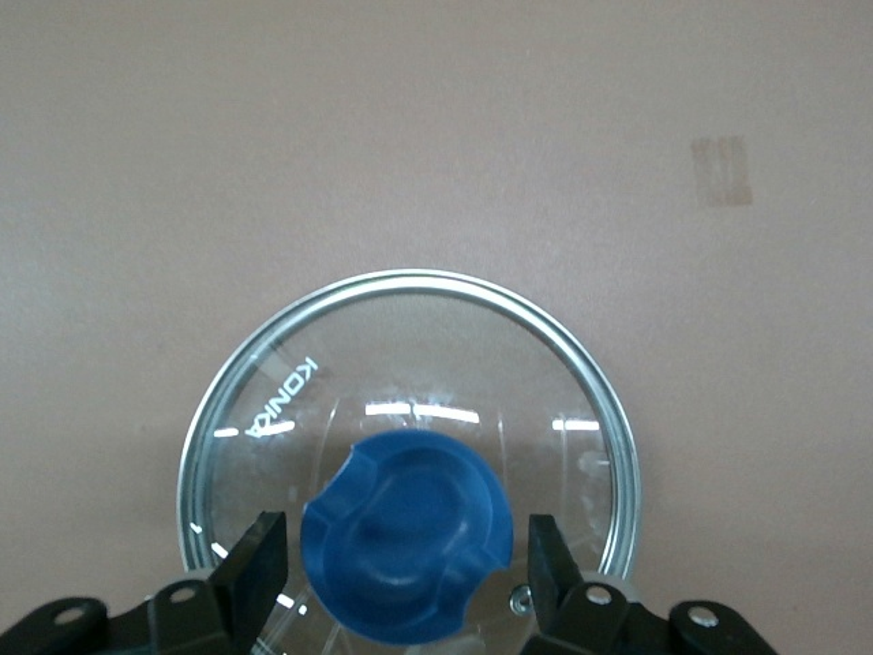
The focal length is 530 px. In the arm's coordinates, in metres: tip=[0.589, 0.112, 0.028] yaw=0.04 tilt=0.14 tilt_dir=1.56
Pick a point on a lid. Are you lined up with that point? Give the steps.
Lid: pixel (434, 351)
Spot straight below the gripper: (407, 533)
Error right in the picture ≈ 0.008 m
Error up in the picture ≈ 0.058 m
Picture right, in the arm's axes = (cos(yaw), sin(yaw)) = (cos(0.04), sin(0.04)) = (0.999, 0.040)
Picture up, in the arm's axes = (-sin(yaw), cos(yaw)) = (-0.040, 0.999)
Move = error right × picture right + error up × picture up = 0.008 × (0.999, 0.040) + 0.058 × (-0.040, 0.999) = (0.006, 0.058) m
New position = tip + move = (0.589, 0.112) + (0.006, 0.058) = (0.595, 0.170) m
Length of the move = √(0.006² + 0.058²) = 0.058 m
Lined up (within 0.02 m)? 0.058 ≥ 0.02, so no
